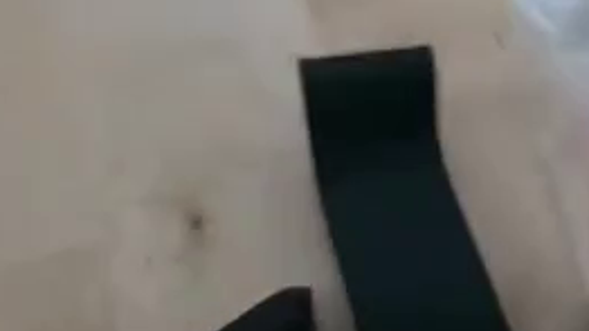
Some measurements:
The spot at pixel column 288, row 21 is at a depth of 133 mm.
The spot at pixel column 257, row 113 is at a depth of 126 mm.
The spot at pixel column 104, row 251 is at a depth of 118 mm.
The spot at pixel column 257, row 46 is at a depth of 131 mm.
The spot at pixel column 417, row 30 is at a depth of 129 mm.
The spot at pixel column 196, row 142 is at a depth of 124 mm.
